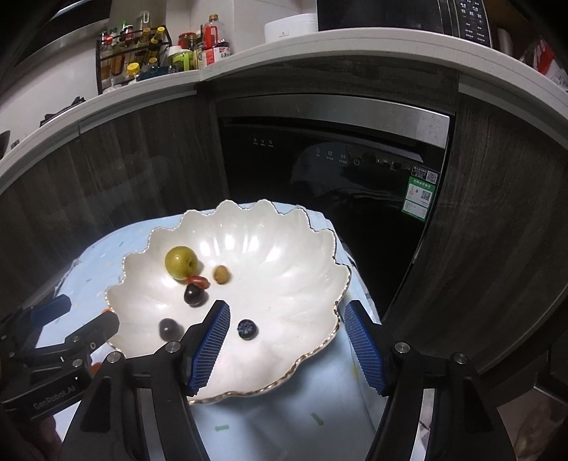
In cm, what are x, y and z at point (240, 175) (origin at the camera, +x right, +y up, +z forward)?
(-13.6, 20.8, 62.1)

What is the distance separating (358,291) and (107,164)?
0.643 m

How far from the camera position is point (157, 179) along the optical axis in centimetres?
54.3

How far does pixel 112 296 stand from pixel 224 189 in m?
0.581

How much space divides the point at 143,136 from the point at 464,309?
0.854m

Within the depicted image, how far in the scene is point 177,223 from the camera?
1.380 feet

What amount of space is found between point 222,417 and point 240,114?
597 millimetres

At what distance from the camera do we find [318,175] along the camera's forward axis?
421mm

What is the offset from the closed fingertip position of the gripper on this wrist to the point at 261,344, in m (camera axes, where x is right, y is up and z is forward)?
(-0.027, -0.068, 0.082)

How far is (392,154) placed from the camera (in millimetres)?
291

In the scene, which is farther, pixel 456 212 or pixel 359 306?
pixel 456 212

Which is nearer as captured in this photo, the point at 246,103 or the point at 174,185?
the point at 246,103

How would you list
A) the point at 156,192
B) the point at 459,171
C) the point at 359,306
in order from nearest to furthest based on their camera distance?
the point at 359,306
the point at 459,171
the point at 156,192

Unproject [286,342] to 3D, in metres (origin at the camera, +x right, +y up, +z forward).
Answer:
(0.001, -0.100, 0.206)

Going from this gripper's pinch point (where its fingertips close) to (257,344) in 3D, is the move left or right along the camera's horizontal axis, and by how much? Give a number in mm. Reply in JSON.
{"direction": "left", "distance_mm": 30}

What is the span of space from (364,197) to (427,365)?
1.143 feet

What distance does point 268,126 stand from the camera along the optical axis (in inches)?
17.51

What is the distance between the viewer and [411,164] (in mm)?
273

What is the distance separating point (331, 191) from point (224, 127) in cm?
38.3

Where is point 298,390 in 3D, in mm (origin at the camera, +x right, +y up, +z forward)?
(12, -140, 175)

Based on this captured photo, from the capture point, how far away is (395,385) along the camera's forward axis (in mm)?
56

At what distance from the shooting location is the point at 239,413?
0.158 metres

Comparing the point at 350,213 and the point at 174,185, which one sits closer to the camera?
the point at 350,213

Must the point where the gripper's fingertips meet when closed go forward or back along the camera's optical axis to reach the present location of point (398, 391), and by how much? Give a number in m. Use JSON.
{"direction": "back", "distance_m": 0.079}

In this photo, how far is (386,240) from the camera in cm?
38.1

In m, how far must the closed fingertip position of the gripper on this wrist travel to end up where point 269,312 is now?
0.125

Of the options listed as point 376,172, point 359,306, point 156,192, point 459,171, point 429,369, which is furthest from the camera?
point 156,192
